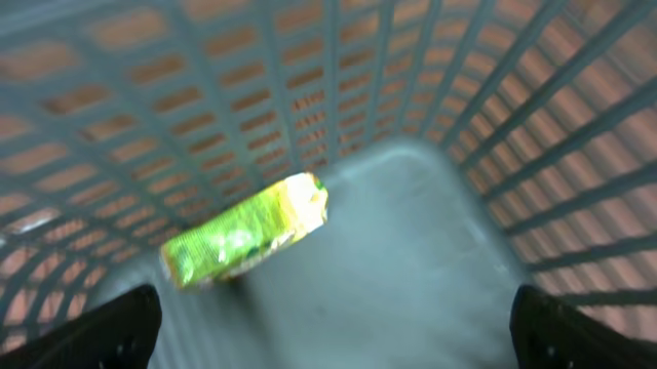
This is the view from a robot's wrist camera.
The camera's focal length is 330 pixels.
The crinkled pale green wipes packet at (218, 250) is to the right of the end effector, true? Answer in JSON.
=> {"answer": false}
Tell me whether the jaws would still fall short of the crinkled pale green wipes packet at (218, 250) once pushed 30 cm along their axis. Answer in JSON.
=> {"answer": false}
